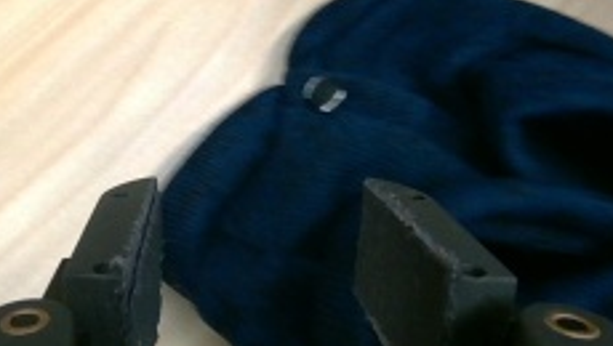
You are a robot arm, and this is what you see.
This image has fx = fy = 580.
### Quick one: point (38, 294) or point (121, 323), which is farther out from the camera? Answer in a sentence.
Point (38, 294) is deeper.

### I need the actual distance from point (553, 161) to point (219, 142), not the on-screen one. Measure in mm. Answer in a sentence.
The distance is about 108 mm.

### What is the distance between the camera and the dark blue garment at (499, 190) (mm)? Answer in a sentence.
The depth is 186 mm.

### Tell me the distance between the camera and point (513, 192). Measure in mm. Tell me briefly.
Close to 186 mm.

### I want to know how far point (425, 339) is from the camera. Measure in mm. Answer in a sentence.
Point (425, 339) sits about 82 mm away.

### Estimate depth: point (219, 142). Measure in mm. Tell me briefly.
Around 186 mm.

